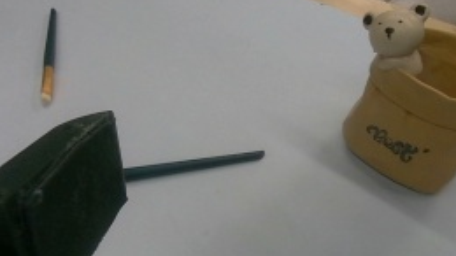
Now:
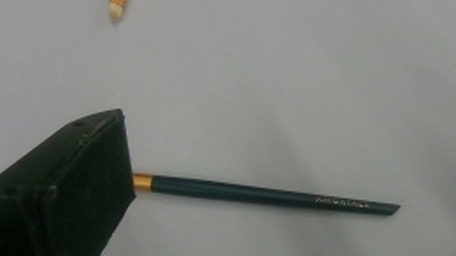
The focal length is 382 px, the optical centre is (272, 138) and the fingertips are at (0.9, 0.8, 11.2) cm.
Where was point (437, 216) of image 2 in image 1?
[290, 152]
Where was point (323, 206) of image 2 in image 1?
[216, 163]
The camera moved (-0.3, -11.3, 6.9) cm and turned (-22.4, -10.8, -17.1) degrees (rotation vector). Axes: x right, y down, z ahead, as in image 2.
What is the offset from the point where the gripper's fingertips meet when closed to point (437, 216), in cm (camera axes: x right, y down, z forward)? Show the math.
Same point in image 1: (290, 152)
Lens distortion: small
With the camera's turn undone = (290, 152) rotated by (22.4, 10.8, 17.1) degrees = (385, 14)
Parallax in y = 14 - 216 = -202 px
Pixels from centre = 14 - 138 = -124 px
Depth = (focal length * move down - pixels from centre * move ahead) / parallax = (382 * (-11.3) - (-124) * 6.9) / (-202) = (-4316.6 - (-855.6)) / (-202) = -3461 / (-202) = 17.1 cm
Right of the camera = (x - centre x) * depth / focal length = (437 - 272) * 17.1 / 382 = 7.4 cm
Down from the camera = (y - centre y) * depth / focal length = (216 - 138) * 17.1 / 382 = 3.5 cm
From the fingertips = (right, down, depth) - fingertips = (7.4, 3.5, 17.1) - (0.9, 0.8, 11.2) = (6.5, 2.7, 5.9) cm
If I closed now, would that point be between the fingertips? no
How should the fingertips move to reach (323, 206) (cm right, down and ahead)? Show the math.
Same point in image 1: (216, 163)
Lens distortion: small
With the camera's turn undone = (216, 163) rotated by (22.4, 10.8, 17.1) degrees = (305, 4)
Parallax in y = 4 - 206 = -202 px
Pixels from centre = 4 - 138 = -134 px
Depth = (focal length * move down - pixels from centre * move ahead) / parallax = (382 * (-11.3) - (-134) * 6.9) / (-202) = (-4316.6 - (-924.6)) / (-202) = -3392 / (-202) = 16.8 cm
Right of the camera = (x - centre x) * depth / focal length = (323 - 272) * 16.8 / 382 = 2.2 cm
Down from the camera = (y - centre y) * depth / focal length = (206 - 138) * 16.8 / 382 = 3.0 cm
From the fingertips = (right, down, depth) - fingertips = (2.2, 3.0, 16.8) - (0.9, 0.8, 11.2) = (1.3, 2.2, 5.6) cm
If I closed now, would that point be between the fingertips? no
